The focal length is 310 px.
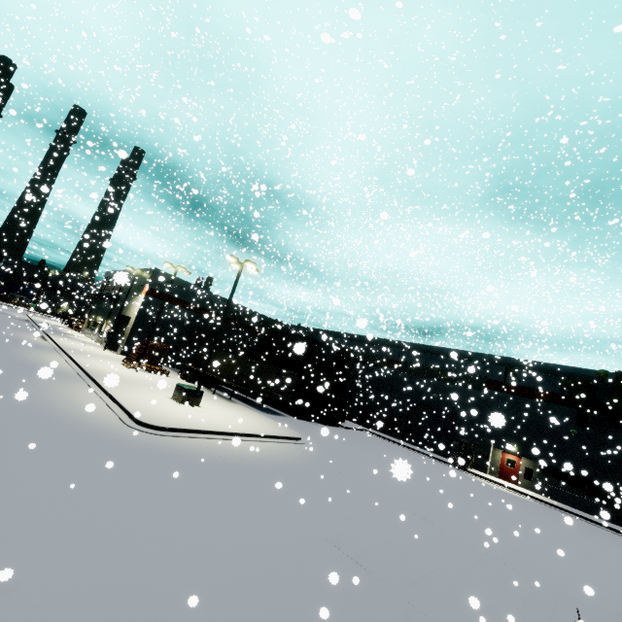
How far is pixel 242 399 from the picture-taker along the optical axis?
102 ft

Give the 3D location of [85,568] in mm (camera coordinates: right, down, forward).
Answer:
(-3880, 4414, 5340)

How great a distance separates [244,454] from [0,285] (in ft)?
299

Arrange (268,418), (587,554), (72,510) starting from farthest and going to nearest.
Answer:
(268,418), (587,554), (72,510)

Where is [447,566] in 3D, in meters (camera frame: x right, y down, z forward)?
(4.06, 7.59, 9.26)

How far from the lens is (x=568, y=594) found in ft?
32.0

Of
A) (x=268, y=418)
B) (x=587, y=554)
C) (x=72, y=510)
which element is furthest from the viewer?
(x=268, y=418)

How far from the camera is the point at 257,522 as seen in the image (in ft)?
27.9

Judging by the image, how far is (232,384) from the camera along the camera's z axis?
1014 inches

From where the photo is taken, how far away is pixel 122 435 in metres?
11.9

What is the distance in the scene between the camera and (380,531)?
33.8ft

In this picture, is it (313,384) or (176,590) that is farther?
(313,384)

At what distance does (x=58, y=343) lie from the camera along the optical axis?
29.8 meters

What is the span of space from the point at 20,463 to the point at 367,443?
78.7 feet

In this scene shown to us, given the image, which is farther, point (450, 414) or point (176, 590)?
point (450, 414)

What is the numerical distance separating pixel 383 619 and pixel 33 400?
14.7 m

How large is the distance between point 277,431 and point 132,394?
8835 millimetres

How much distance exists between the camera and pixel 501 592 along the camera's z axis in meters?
8.68

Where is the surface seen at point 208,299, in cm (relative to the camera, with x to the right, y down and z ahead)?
(-1422, -155, 4312)

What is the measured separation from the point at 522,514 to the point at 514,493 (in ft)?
24.2

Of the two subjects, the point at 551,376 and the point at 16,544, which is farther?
the point at 551,376

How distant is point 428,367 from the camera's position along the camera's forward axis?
34844 millimetres

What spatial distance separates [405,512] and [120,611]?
11.1 m
